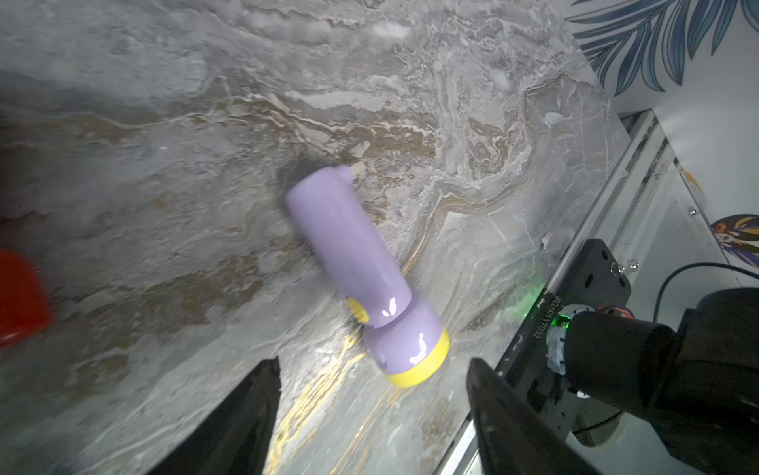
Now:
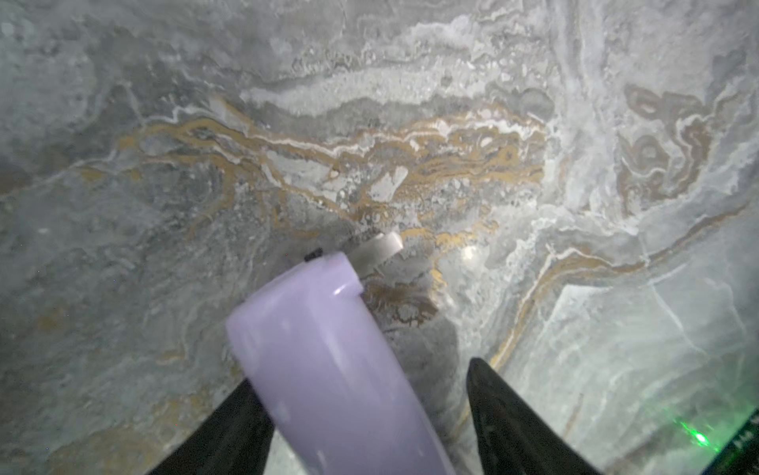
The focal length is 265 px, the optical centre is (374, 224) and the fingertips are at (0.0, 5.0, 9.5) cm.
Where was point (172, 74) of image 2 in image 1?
[249, 77]
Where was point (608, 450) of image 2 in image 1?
[476, 305]
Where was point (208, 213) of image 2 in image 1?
[263, 151]
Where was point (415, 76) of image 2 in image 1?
[373, 98]
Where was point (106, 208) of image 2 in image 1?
[204, 140]
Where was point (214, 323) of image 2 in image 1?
[262, 213]
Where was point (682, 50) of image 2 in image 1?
[491, 106]
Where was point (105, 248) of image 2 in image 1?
[201, 163]
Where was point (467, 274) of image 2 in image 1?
[400, 200]
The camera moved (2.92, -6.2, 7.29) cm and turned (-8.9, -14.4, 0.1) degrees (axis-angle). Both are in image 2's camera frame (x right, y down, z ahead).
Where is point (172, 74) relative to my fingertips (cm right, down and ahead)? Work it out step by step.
In image 1: (249, 77)
Lens distortion: small
Without the rotation = (249, 77) rotated by (8.9, 14.4, -0.1) degrees = (315, 34)
Disparity in x = 315 − 172 = 143 px
Pixels from centre = 315 − 374 = -59 px
Depth = (focal length × move right − pixels from centre × move ahead) ÷ disparity = (265 × 2.92 − (-59) × 7.29) ÷ 143 = (773.8 − (-430.11)) ÷ 143 = 1203.91 ÷ 143 = 8.4 cm
Right of the camera ≈ -6.4 cm
Down from the camera ≈ -4.4 cm
From the fingertips = (right, down, depth) − fingertips = (-6.4, -4.4, 8.4) − (0.0, 5.0, 9.5) = (-6.4, -9.4, -1.1) cm
Would the fingertips close on that exact spot? no
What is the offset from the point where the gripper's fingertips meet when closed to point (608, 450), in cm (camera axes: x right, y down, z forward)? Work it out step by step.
In image 1: (476, 305)
Lens distortion: small
Without the rotation = (476, 305) rotated by (8.9, 14.4, -0.1) degrees = (557, 269)
Disparity in y = 269 − 450 = -181 px
Pixels from centre = 269 − 224 = 45 px
Depth = (focal length × move down − pixels from centre × move ahead) ÷ disparity = (265 × (-6.2) − 45 × 7.29) ÷ (-181) = (-1643 − 328.05) ÷ (-181) = -1971.05 ÷ (-181) = 10.9 cm
Right of the camera ≈ 9.6 cm
Down from the camera ≈ 8.7 cm
From the fingertips = (right, down, depth) − fingertips = (9.6, 8.7, 10.9) − (0.0, 5.0, 9.5) = (9.6, 3.7, 1.4) cm
Would the fingertips close on that exact spot? no
